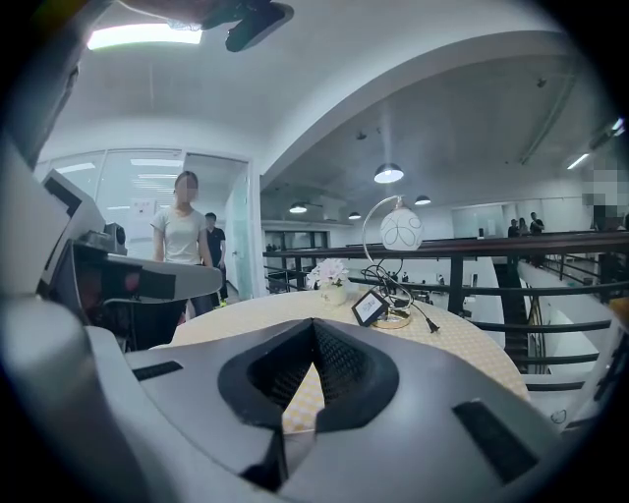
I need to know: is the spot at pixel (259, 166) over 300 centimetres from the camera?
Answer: No.
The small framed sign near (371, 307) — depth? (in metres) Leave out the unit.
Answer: 0.445
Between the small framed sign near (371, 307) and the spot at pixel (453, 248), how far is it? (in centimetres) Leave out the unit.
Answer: 50.0
